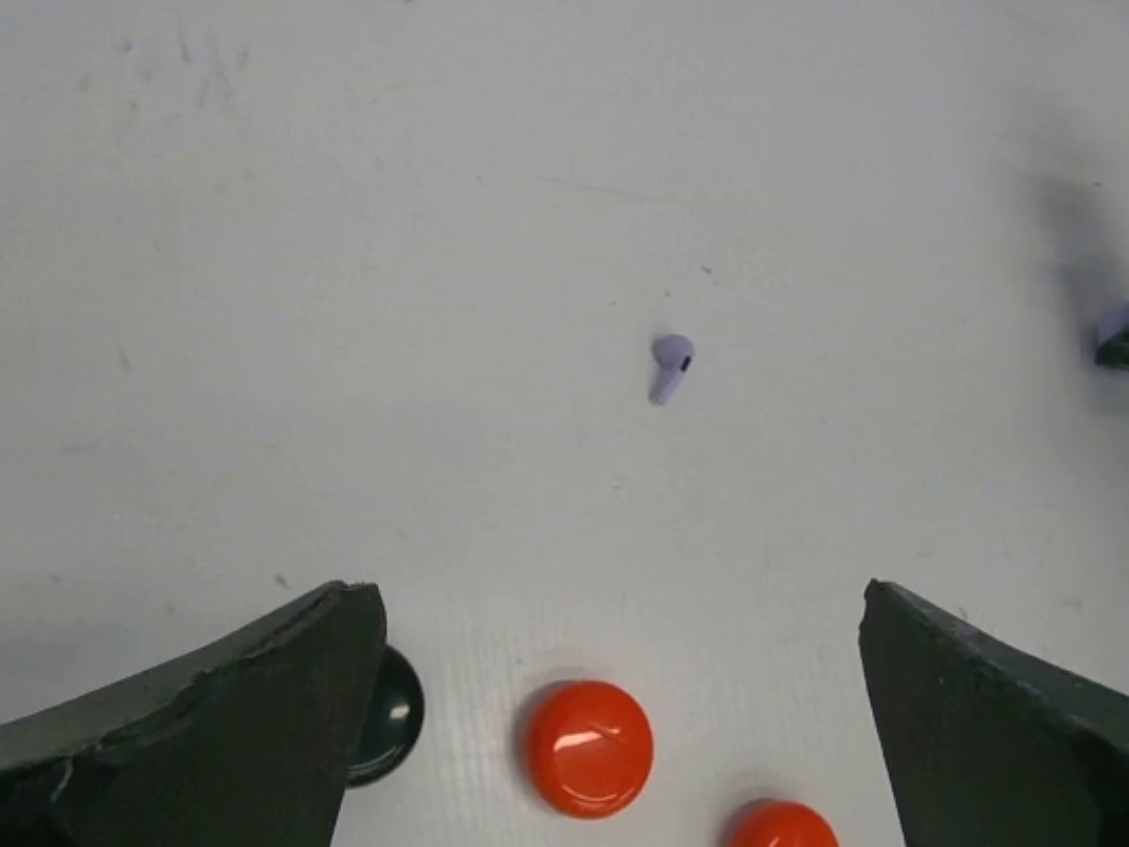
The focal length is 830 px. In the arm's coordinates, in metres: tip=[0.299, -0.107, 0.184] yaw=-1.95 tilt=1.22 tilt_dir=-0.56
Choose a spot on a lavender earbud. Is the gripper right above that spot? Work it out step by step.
Lavender earbud: pixel (671, 352)
Where the gripper would land: (421, 669)
Error right in the image ~ 0.101 m
Error up in the image ~ 0.144 m
Image right, in the arm's axes = (cos(yaw), sin(yaw)) = (cos(-1.95), sin(-1.95)) = (-0.370, -0.929)
Image up, in the arm's axes = (-sin(yaw), cos(yaw)) = (0.929, -0.370)
Move = error right * image right + error up * image up = 0.101 * (-0.370, -0.929) + 0.144 * (0.929, -0.370) = (0.096, -0.147) m
New position = tip + move = (0.299, -0.107) + (0.096, -0.147) = (0.395, -0.254) m
Distance to move = sqrt(0.096**2 + (-0.147)**2) = 0.176 m
Lined up (within 0.02 m)? 0.176 >= 0.02, so no
